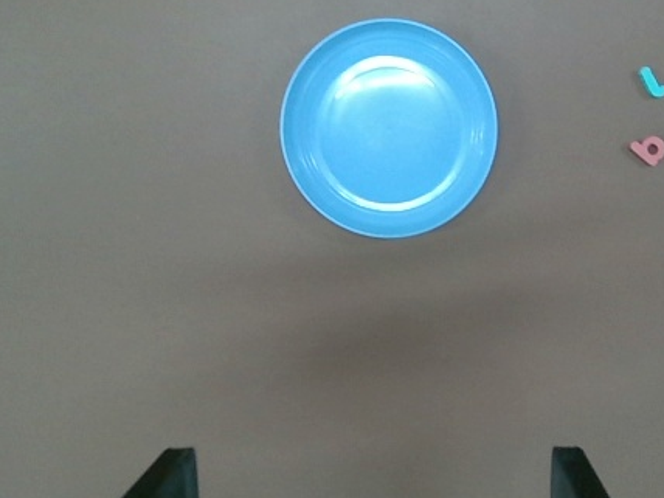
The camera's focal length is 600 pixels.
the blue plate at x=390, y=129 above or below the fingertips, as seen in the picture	Above.
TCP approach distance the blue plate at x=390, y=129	41.5 cm.
